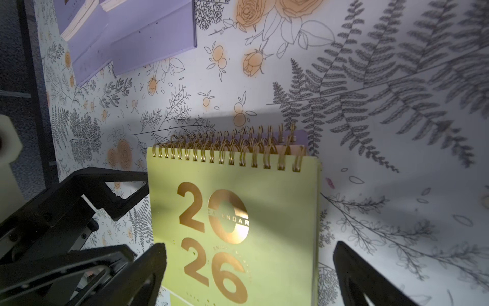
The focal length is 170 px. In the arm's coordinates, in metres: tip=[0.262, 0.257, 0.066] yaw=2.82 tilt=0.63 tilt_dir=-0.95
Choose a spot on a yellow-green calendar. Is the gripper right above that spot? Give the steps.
Yellow-green calendar: pixel (235, 202)
Going straight down, the gripper lands at: (262, 235)
Error right in the image ≈ -0.021 m
Error up in the image ≈ 0.017 m
Image right, in the arm's axes = (cos(yaw), sin(yaw)) = (cos(2.82), sin(2.82)) = (-0.949, 0.316)
Image up, in the arm's axes = (-sin(yaw), cos(yaw)) = (-0.316, -0.949)
Move = error right × image right + error up × image up = -0.021 × (-0.949, 0.316) + 0.017 × (-0.316, -0.949) = (0.015, -0.023) m
Goal = tip + move = (0.262, 0.257) + (0.015, -0.023) = (0.277, 0.234) m
Distance to move = √(0.015² + (-0.023)²) = 0.027 m
Lined up (within 0.02 m)? 0.027 ≥ 0.02, so no
